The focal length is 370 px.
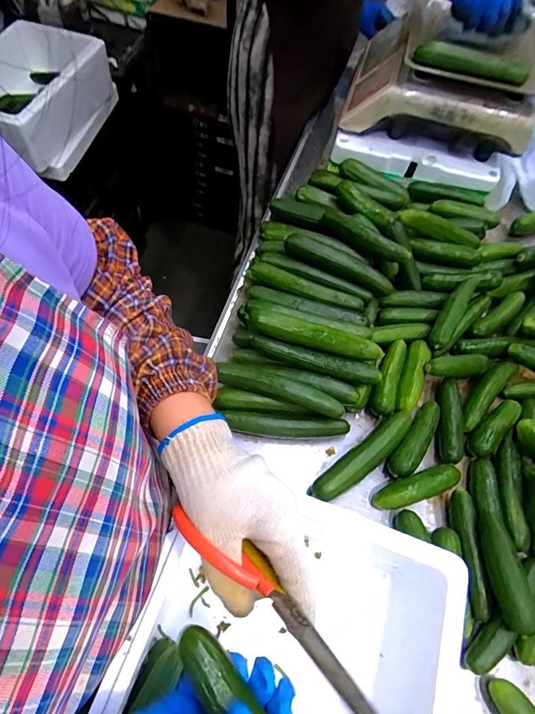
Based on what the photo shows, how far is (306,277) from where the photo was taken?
0.591 meters

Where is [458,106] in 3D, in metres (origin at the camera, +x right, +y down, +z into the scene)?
(0.289, -0.377, 0.693)

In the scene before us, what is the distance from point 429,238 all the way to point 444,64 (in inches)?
9.58

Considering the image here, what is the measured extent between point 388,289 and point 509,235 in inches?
12.05

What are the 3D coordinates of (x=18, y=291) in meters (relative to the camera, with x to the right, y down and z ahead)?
(-0.123, -0.030, 0.175)

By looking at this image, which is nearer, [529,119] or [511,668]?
[511,668]

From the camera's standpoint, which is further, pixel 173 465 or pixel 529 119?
pixel 529 119

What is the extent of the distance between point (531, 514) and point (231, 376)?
40.2cm

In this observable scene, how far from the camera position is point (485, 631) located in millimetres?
400

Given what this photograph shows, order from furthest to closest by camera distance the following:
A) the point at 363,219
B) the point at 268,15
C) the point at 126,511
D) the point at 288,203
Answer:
1. the point at 268,15
2. the point at 288,203
3. the point at 363,219
4. the point at 126,511

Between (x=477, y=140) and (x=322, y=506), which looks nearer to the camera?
(x=322, y=506)

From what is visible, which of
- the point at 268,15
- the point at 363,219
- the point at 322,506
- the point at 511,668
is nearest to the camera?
the point at 322,506

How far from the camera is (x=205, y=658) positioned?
206 mm

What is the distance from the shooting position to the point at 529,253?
669mm

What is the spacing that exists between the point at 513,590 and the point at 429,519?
0.107 metres

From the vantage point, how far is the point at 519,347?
1.931 feet

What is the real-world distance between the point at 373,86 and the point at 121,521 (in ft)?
2.811

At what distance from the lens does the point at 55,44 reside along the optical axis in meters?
1.189

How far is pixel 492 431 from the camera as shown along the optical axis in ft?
1.718

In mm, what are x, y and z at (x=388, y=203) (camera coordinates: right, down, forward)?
(190, -239, 691)

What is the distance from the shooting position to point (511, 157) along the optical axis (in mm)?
739

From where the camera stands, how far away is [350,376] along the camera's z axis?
0.511m

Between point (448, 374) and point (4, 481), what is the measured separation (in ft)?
1.772
